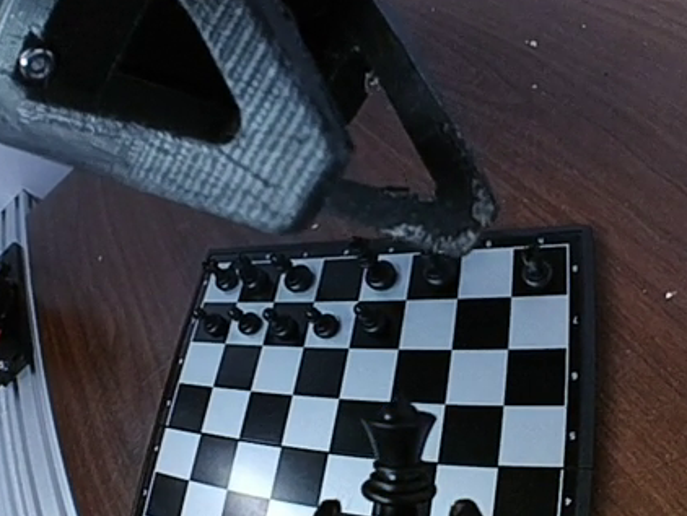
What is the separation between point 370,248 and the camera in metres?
0.361

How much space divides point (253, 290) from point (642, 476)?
0.894ft

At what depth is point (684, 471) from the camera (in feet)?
0.733

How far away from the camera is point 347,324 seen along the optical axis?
1.105ft

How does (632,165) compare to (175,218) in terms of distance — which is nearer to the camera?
(632,165)

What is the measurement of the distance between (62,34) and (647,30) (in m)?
0.441

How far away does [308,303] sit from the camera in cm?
35.8

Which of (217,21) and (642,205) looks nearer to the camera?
(217,21)

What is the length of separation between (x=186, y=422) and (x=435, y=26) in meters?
0.404

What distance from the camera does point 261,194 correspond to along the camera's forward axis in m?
0.072

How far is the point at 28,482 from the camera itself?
15.86 inches

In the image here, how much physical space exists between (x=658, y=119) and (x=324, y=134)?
0.353 metres

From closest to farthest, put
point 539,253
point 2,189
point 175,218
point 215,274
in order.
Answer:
point 539,253 → point 215,274 → point 175,218 → point 2,189

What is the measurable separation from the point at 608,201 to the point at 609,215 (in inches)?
0.43

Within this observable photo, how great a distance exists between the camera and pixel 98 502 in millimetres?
365

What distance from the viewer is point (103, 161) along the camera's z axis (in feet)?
0.277

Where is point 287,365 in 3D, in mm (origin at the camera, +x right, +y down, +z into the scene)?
(-35, 67, 339)

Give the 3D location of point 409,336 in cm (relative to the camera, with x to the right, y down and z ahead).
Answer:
(3.8, 4.5, 31.4)

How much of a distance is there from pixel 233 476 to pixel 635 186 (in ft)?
1.011

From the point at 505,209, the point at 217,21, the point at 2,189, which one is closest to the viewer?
the point at 217,21

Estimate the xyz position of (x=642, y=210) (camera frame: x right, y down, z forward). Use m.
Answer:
(0.184, -0.028, 0.305)

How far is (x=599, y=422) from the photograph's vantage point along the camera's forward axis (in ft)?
0.842

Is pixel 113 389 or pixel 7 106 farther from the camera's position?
pixel 113 389
